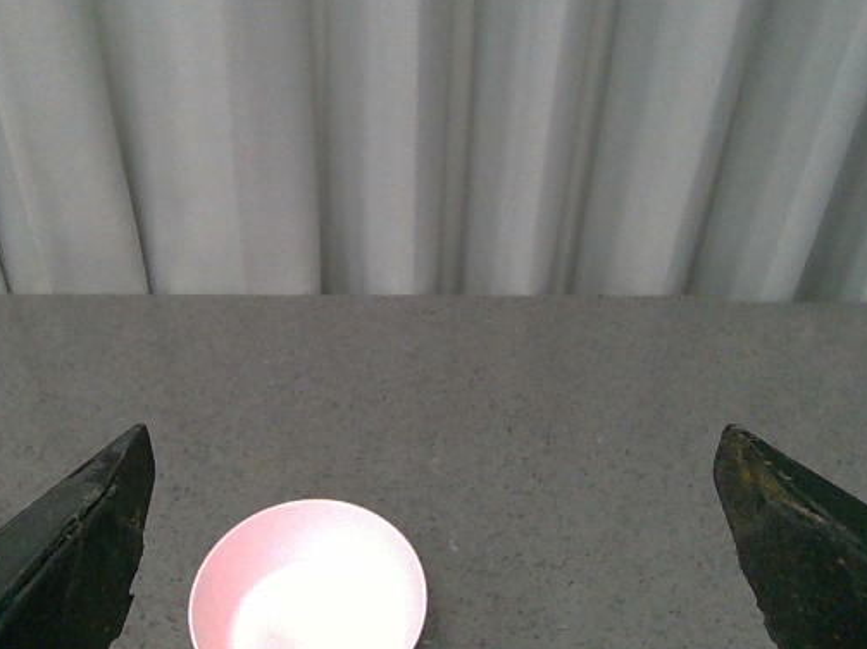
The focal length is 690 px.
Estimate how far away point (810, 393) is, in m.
0.552
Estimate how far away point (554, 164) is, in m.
0.631
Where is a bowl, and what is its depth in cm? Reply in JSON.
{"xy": [309, 596], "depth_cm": 39.9}
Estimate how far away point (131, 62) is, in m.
0.575
